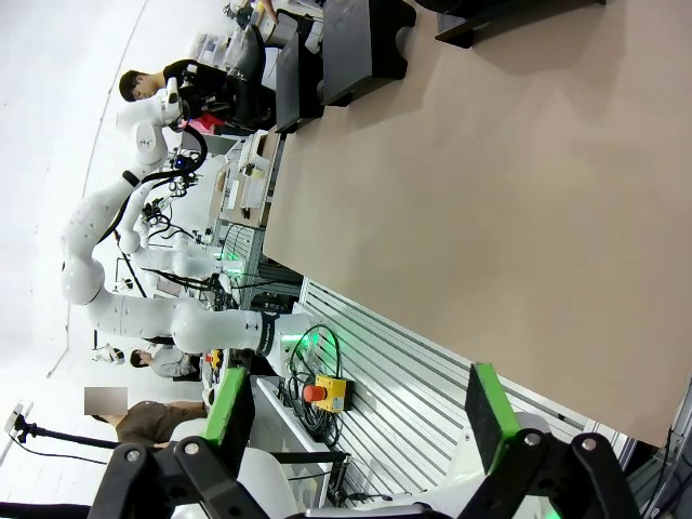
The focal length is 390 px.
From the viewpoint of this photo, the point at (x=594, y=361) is 271 mm away.
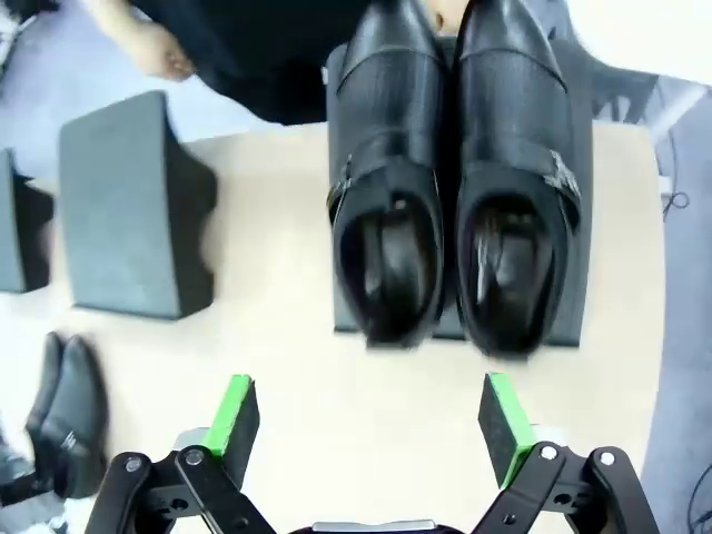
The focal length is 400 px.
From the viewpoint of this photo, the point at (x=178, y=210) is 394 mm away.
